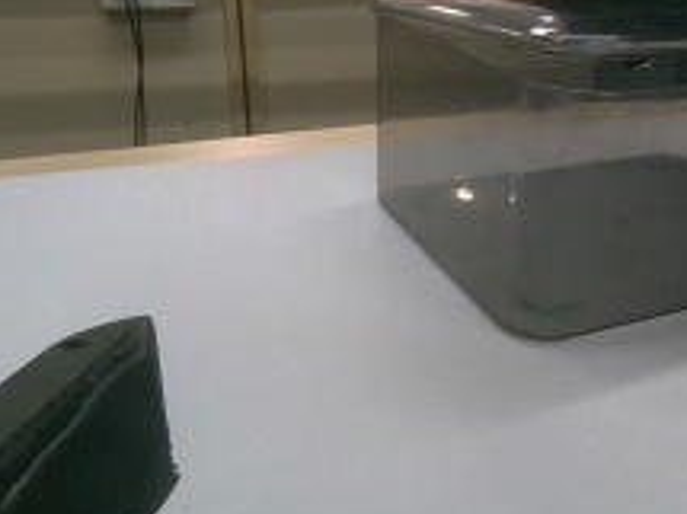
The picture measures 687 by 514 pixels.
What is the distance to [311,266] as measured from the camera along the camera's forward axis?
320mm

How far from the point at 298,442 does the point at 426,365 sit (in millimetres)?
59

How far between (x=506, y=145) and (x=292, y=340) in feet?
0.356

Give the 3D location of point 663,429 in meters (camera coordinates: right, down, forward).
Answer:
(0.107, 0.058, 0.220)

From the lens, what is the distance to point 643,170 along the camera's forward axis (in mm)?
239

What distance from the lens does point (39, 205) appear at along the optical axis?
1.236 feet

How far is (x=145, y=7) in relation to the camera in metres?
1.381

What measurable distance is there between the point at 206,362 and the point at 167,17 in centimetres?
129.6

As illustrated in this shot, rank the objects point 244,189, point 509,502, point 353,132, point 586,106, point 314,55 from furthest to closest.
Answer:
point 314,55
point 353,132
point 244,189
point 586,106
point 509,502

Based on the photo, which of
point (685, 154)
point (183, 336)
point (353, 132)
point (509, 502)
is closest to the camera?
point (509, 502)

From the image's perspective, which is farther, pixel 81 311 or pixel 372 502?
pixel 81 311

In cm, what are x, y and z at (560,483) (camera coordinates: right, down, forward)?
(6.6, 6.9, 20.0)

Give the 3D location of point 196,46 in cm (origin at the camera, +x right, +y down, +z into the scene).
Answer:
(-29.2, -42.3, 146.6)

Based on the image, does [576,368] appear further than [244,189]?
No

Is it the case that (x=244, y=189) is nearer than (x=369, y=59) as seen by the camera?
Yes

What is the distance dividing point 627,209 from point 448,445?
0.108m

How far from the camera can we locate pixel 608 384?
0.241m

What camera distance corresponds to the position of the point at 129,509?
0.083 meters

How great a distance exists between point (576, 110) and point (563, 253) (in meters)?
0.052

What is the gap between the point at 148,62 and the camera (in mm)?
1443

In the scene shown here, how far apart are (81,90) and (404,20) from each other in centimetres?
125.4

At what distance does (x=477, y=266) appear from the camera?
0.280m

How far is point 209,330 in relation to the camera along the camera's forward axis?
0.275m
